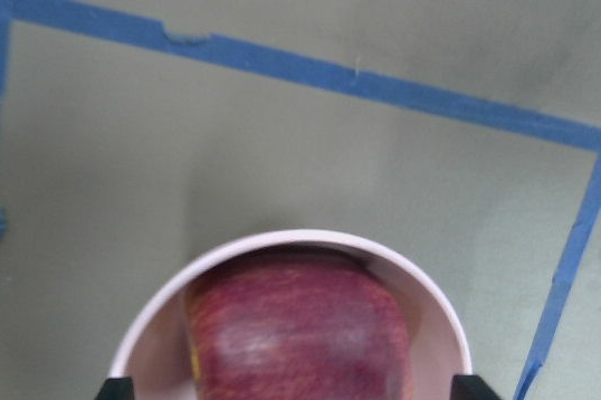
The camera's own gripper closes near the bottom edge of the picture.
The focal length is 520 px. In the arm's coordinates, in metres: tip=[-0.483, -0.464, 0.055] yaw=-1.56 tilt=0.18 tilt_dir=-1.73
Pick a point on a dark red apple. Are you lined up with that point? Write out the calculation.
Dark red apple: at (299, 381)
Spot straight below the gripper: (290, 393)
Error right in the picture ≈ 0.002 m
Error up in the picture ≈ 0.005 m
Picture right, in the arm's axes = (cos(yaw), sin(yaw)) = (cos(-1.56), sin(-1.56)) = (0.011, -1.000)
Picture up, in the arm's axes = (-sin(yaw), cos(yaw)) = (1.000, 0.011)
Move = error right × picture right + error up × picture up = 0.002 × (0.011, -1.000) + 0.005 × (1.000, 0.011) = (0.005, -0.002) m
Target = tip + move = (-0.483, -0.464) + (0.005, -0.002) = (-0.478, -0.466) m
Distance to move = √(0.005² + (-0.002)²) = 0.005 m
Lined up (within 0.02 m)? 0.005 < 0.02, so yes
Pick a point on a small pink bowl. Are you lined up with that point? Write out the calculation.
Small pink bowl: at (155, 336)
Spot straight below the gripper: (290, 393)
Error right in the picture ≈ -0.040 m
Error up in the picture ≈ 0.012 m
Picture right, in the arm's axes = (cos(yaw), sin(yaw)) = (cos(-1.56), sin(-1.56)) = (0.011, -1.000)
Picture up, in the arm's axes = (-sin(yaw), cos(yaw)) = (1.000, 0.011)
Move = error right × picture right + error up × picture up = -0.040 × (0.011, -1.000) + 0.012 × (1.000, 0.011) = (0.012, 0.040) m
Target = tip + move = (-0.483, -0.464) + (0.012, 0.040) = (-0.471, -0.424) m
Distance to move = √(0.012² + 0.040²) = 0.042 m
Lined up (within 0.02 m)? 0.042 ≥ 0.02, so no
